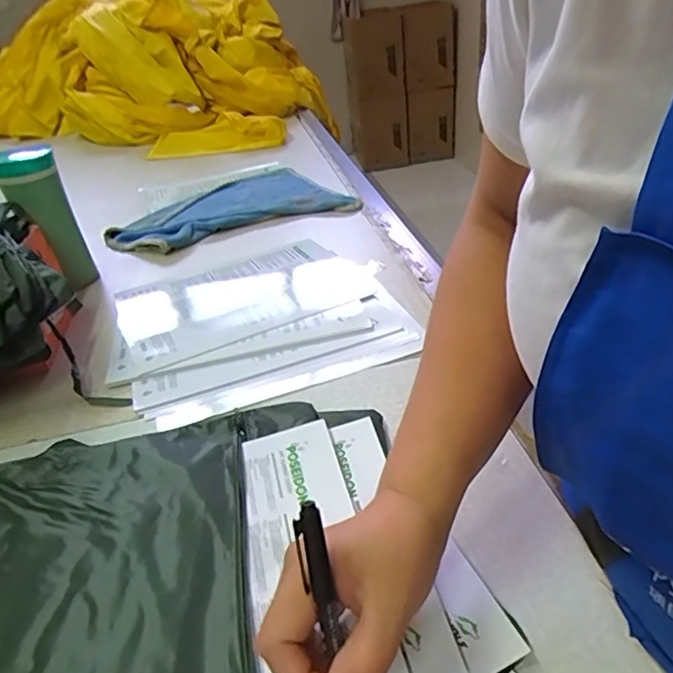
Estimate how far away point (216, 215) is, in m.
0.948
